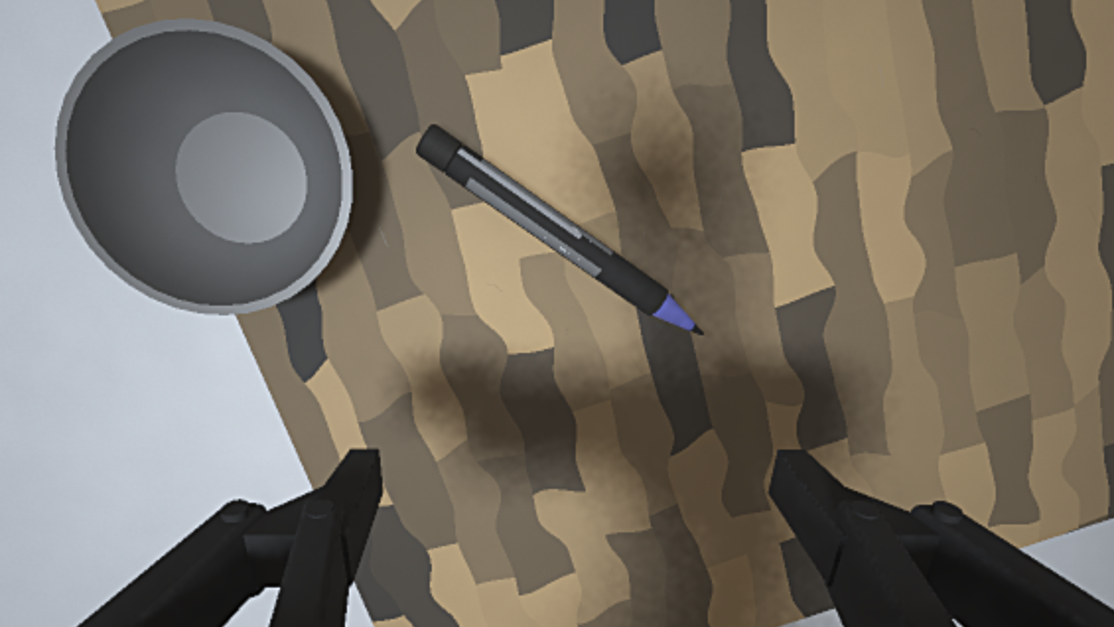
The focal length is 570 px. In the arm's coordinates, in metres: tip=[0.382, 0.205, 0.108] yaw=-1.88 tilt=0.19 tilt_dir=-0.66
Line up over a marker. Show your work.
Marker: at (549, 225)
Going straight down, the gripper lands at: (533, 356)
Offset right in the image ≈ 0.003 m
Offset up in the image ≈ 0.052 m
Image right, in the arm's axes = (cos(yaw), sin(yaw)) = (cos(-1.88), sin(-1.88)) = (-0.304, -0.953)
Image up, in the arm's axes = (-sin(yaw), cos(yaw)) = (0.953, -0.304)
Move = offset right × image right + offset up × image up = 0.003 × (-0.304, -0.953) + 0.052 × (0.953, -0.304) = (0.049, -0.019) m
Target = tip + move = (0.382, 0.205) + (0.049, -0.019) = (0.431, 0.186) m
Distance to move = √(0.049² + (-0.019)²) = 0.053 m
Already lined up (within 0.02 m)? 0.053 ≥ 0.02, so no
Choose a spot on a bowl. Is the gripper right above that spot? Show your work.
Bowl: at (204, 166)
Going straight down, the gripper lands at: (533, 356)
Offset right in the image ≈ -0.115 m
Offset up in the image ≈ 0.070 m
Image right, in the arm's axes = (cos(yaw), sin(yaw)) = (cos(-1.88), sin(-1.88)) = (-0.304, -0.953)
Image up, in the arm's axes = (-sin(yaw), cos(yaw)) = (0.953, -0.304)
Move = offset right × image right + offset up × image up = -0.115 × (-0.304, -0.953) + 0.070 × (0.953, -0.304) = (0.102, 0.088) m
Target = tip + move = (0.382, 0.205) + (0.102, 0.088) = (0.484, 0.293) m
Distance to move = √(0.102² + 0.088²) = 0.135 m
Lined up (within 0.02 m)? 0.135 ≥ 0.02, so no
